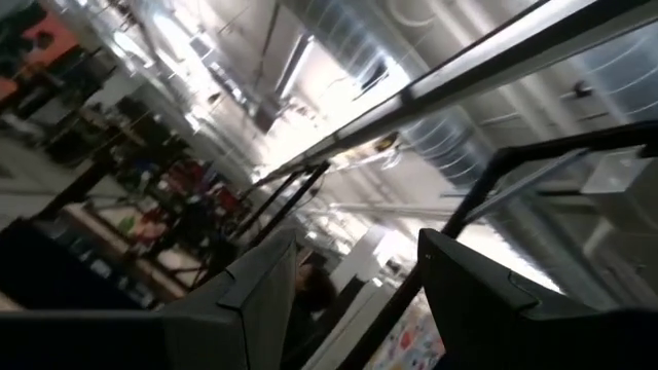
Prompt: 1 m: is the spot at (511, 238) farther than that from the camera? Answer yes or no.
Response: yes

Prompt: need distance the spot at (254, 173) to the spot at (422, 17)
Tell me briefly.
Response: About 3.75 m, straight-line.

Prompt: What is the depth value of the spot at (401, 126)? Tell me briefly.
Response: About 2.04 m.

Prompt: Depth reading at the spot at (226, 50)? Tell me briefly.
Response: Somewhere near 4.07 m.

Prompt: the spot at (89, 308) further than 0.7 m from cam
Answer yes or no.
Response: yes

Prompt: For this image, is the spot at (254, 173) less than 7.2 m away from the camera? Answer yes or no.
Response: yes

